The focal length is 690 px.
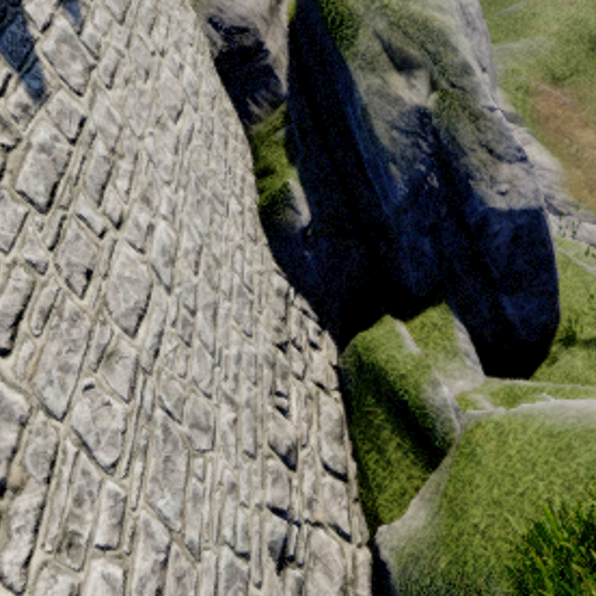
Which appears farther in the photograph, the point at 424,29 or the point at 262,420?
the point at 424,29

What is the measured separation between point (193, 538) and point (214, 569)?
0.39m

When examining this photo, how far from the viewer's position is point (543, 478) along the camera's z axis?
7.58 m

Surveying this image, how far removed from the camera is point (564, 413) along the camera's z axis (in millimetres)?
8793

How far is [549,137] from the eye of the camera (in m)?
21.8

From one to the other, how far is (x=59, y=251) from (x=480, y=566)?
4837 millimetres

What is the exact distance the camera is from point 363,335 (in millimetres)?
10237

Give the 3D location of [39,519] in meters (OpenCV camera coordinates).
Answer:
(-1.40, 1.22, 4.36)

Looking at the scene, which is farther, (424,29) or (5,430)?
(424,29)

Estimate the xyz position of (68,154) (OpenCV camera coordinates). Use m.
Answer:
(-1.81, -1.20, 5.89)

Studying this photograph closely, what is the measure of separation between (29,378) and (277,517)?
369cm

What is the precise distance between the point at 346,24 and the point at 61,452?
334 inches

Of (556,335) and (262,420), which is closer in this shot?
(262,420)

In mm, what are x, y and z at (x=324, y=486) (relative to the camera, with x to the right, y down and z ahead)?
(397, 2245, 8716)

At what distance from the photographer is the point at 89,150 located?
6257 millimetres

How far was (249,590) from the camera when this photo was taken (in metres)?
6.56

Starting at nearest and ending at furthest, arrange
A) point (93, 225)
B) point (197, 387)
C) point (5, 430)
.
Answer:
point (5, 430)
point (93, 225)
point (197, 387)

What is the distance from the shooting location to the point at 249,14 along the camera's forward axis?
37.7ft

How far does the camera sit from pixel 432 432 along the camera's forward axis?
8948 millimetres

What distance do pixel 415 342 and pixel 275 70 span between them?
518cm

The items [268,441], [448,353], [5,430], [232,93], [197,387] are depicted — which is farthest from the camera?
[232,93]

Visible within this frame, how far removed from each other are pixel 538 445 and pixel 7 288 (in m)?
6.03

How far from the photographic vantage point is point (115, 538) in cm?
496
